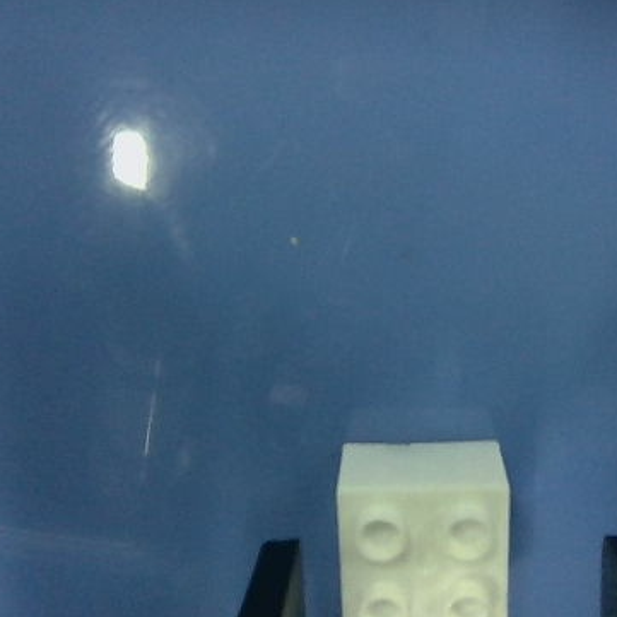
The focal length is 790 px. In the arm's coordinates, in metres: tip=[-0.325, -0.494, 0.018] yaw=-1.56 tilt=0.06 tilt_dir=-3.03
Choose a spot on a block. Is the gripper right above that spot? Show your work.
Block: at (421, 540)
Going straight down, the gripper lands at: (446, 562)
Error right in the picture ~ -0.005 m
Error up in the picture ~ 0.005 m
Picture right, in the arm's axes = (cos(yaw), sin(yaw)) = (cos(-1.56), sin(-1.56)) = (0.011, -1.000)
Picture up, in the arm's axes = (-sin(yaw), cos(yaw)) = (1.000, 0.011)
Move = error right * picture right + error up * picture up = -0.005 * (0.011, -1.000) + 0.005 * (1.000, 0.011) = (0.005, 0.005) m
New position = tip + move = (-0.325, -0.494) + (0.005, 0.005) = (-0.320, -0.489) m
Distance to move = sqrt(0.005**2 + 0.005**2) = 0.007 m
Lined up (within 0.02 m)? 0.007 < 0.02, so yes
